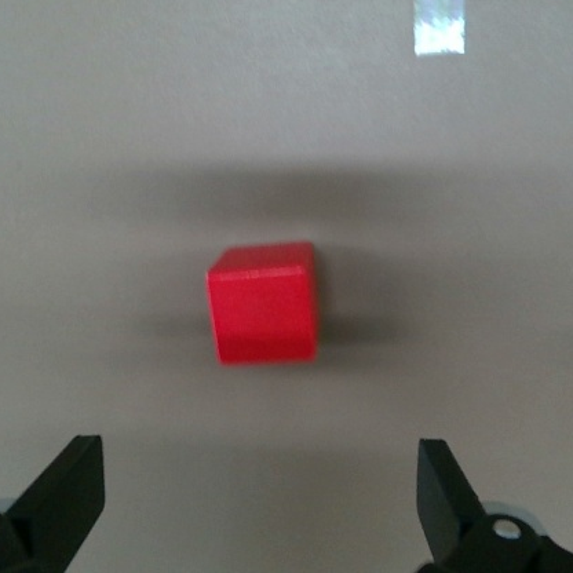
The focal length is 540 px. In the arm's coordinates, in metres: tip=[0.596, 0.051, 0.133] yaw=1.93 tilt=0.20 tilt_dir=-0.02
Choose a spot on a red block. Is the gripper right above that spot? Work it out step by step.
Red block: pixel (259, 287)
Going straight down, the gripper lands at: (288, 330)
Offset right in the picture: about -0.012 m
Offset up in the picture: about 0.022 m
Picture right, in the arm's axes = (cos(yaw), sin(yaw)) = (cos(1.93), sin(1.93)) = (-0.352, 0.936)
Picture up, in the arm's axes = (-sin(yaw), cos(yaw)) = (-0.936, -0.352)
Move = offset right * picture right + offset up * picture up = -0.012 * (-0.352, 0.936) + 0.022 * (-0.936, -0.352) = (-0.016, -0.019) m
Goal = tip + move = (0.596, 0.051) + (-0.016, -0.019) = (0.580, 0.032) m
Distance to move = sqrt((-0.016)^2 + (-0.019)^2) = 0.025 m
Lined up (within 0.02 m)? 0.025 >= 0.02, so no
